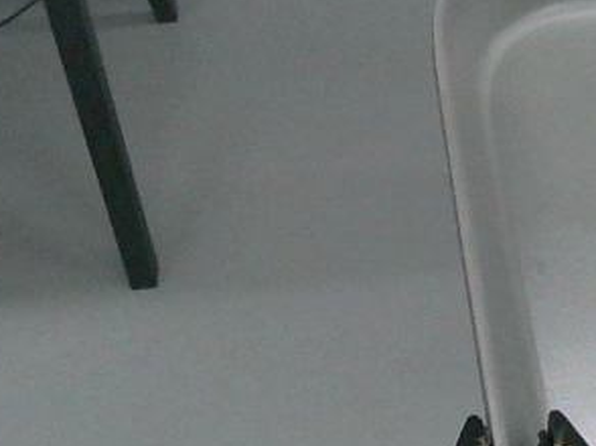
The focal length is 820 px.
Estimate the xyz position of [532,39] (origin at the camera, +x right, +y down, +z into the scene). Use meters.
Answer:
(0.043, -0.034, 0.146)

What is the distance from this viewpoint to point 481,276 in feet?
0.363

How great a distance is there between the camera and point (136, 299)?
3.712ft

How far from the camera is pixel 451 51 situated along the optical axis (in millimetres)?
139

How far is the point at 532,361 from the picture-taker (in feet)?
0.351

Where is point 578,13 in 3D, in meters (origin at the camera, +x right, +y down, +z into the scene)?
(0.052, -0.040, 0.148)

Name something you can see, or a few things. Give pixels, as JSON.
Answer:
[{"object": "grey floor", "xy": [78, 428]}]

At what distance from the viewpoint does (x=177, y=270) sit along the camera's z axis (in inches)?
45.37

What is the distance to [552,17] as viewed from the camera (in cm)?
14.8

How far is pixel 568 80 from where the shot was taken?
139mm

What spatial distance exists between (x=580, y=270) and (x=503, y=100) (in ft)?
0.119

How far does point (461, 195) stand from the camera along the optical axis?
0.119 meters
